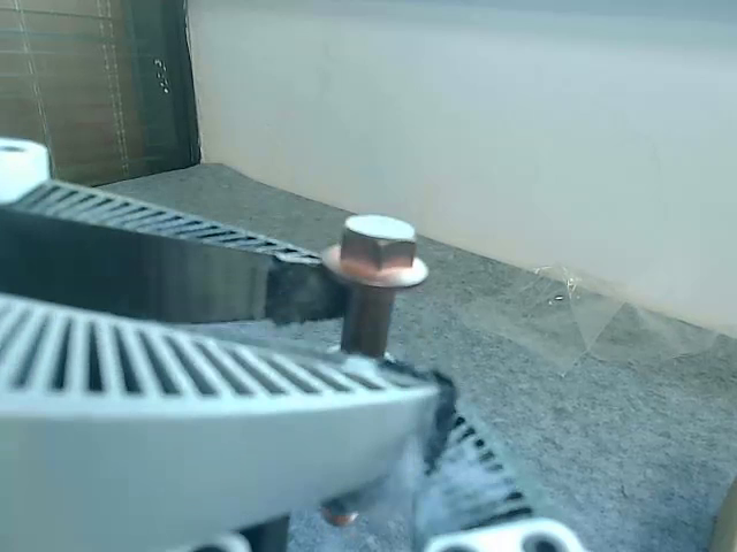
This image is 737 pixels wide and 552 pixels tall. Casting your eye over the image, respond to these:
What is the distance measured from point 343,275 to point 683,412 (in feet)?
1.04

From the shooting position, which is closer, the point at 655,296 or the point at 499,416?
the point at 499,416

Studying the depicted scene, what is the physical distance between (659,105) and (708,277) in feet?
0.47

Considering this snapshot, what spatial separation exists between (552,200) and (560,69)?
0.11 m

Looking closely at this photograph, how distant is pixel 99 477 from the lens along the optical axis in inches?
1.96

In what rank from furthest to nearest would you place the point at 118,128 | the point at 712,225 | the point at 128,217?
the point at 118,128
the point at 712,225
the point at 128,217

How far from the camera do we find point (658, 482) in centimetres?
28.1

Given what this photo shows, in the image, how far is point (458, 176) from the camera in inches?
20.66

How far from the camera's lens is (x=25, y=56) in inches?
22.67

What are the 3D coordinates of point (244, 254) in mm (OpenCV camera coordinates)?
(-28, -4, 105)

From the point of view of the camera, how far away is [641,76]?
399 mm

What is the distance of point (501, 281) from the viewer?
1.574ft

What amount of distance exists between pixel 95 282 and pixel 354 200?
53.2 cm

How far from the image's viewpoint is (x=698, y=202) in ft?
1.33

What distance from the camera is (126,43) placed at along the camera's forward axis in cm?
65.7

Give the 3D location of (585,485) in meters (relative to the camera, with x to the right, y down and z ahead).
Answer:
(0.108, 0.111, 0.277)

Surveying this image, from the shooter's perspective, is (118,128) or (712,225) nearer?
(712,225)

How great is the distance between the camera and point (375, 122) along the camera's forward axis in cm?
56.4

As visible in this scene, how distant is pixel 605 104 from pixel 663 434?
258 mm

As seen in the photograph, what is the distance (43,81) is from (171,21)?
0.18 m

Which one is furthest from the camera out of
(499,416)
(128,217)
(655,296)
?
(655,296)

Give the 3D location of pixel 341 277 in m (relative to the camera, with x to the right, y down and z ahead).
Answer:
(-0.008, 0.000, 0.103)

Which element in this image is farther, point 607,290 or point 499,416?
point 607,290
